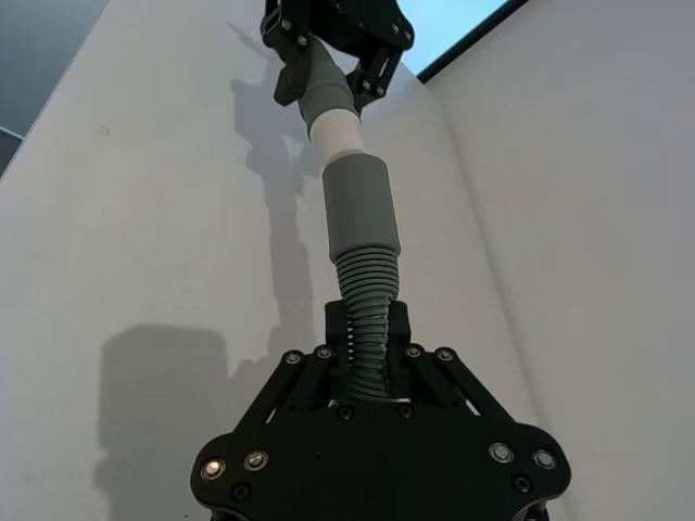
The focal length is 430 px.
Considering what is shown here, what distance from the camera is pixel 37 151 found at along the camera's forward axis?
20.3 centimetres

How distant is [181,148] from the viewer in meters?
0.271

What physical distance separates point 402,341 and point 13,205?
0.175 m

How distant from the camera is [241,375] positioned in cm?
22.4

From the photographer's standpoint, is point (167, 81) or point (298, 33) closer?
point (298, 33)

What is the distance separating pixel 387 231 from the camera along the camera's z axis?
0.564 ft

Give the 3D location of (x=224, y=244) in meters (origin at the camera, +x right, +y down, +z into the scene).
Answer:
(-0.076, -0.010, 0.260)

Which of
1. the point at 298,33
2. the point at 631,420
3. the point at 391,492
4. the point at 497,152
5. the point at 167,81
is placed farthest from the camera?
the point at 497,152

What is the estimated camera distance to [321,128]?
0.199 meters

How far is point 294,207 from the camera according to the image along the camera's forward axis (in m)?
0.324

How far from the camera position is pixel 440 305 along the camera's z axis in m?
0.451

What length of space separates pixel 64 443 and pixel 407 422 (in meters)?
0.126

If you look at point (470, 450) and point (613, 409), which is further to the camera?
point (613, 409)

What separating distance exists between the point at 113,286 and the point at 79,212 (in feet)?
0.135

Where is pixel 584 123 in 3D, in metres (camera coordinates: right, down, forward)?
(0.333, -0.194, 0.599)

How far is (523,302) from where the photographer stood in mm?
575

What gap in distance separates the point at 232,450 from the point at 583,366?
49.4 centimetres

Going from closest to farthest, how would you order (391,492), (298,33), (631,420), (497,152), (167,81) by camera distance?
(391,492), (298,33), (167,81), (631,420), (497,152)

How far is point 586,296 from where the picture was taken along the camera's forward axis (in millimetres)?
519

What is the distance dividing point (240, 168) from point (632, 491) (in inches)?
19.30

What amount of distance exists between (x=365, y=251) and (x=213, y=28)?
0.285 meters

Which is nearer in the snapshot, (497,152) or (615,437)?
(615,437)

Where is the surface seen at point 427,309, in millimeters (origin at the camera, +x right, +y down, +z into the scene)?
(78, 50, 429)
